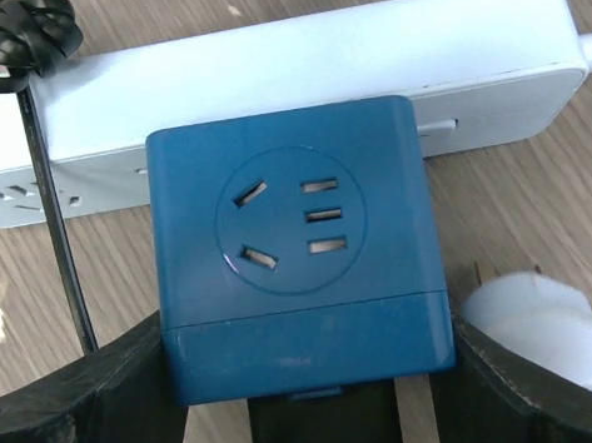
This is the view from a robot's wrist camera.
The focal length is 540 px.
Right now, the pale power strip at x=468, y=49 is 7.9 cm from the gripper tips.
